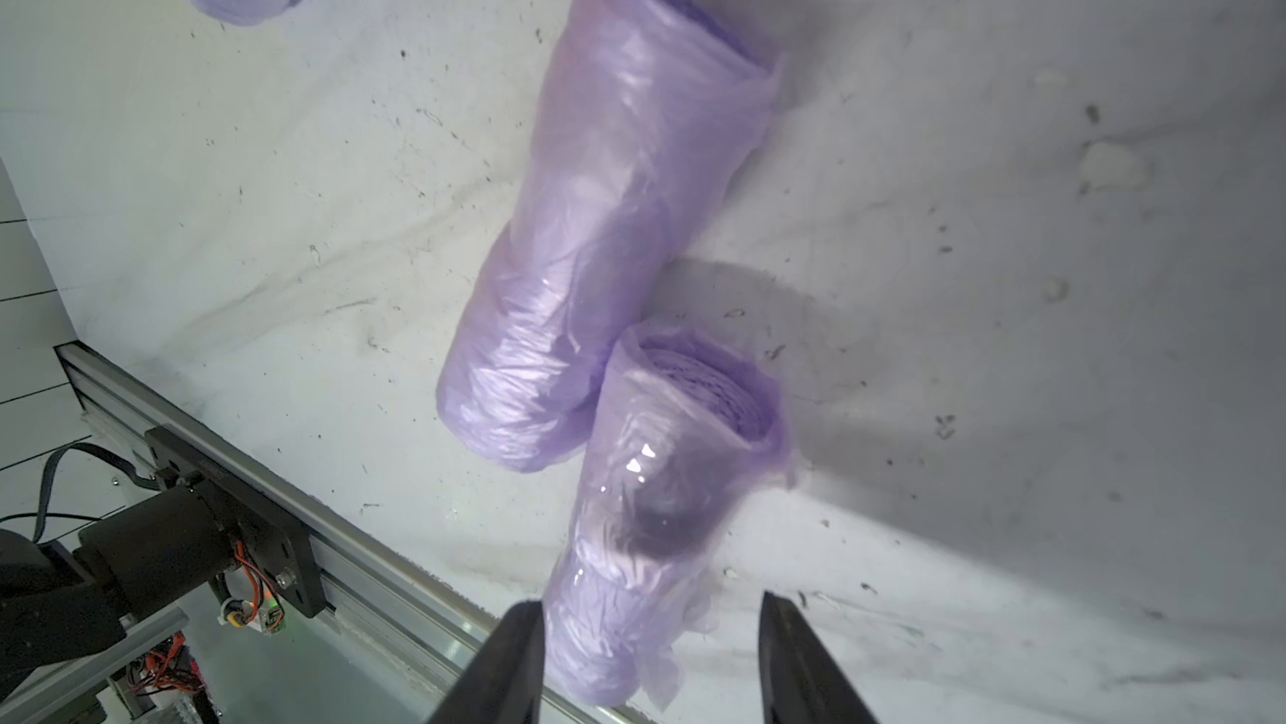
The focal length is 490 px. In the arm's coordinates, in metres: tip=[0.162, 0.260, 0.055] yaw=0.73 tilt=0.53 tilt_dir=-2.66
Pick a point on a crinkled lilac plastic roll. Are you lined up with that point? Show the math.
Crinkled lilac plastic roll: at (688, 442)
Going straight down, the gripper lands at: (682, 585)
Error right in the image ≈ 0.002 m
Error up in the image ≈ 0.033 m
Image right, in the arm's axes = (cos(yaw), sin(yaw)) = (cos(0.73), sin(0.73)) = (0.745, 0.667)
Image up, in the arm's axes = (-sin(yaw), cos(yaw)) = (-0.667, 0.745)
Move = error right × image right + error up × image up = 0.002 × (0.745, 0.667) + 0.033 × (-0.667, 0.745) = (-0.021, 0.026) m
Goal = tip + move = (0.162, 0.260) + (-0.021, 0.026) = (0.141, 0.286) m
Length of the move = √((-0.021)² + 0.026²) = 0.033 m
Lined up (within 0.02 m)? 0.033 ≥ 0.02, so no
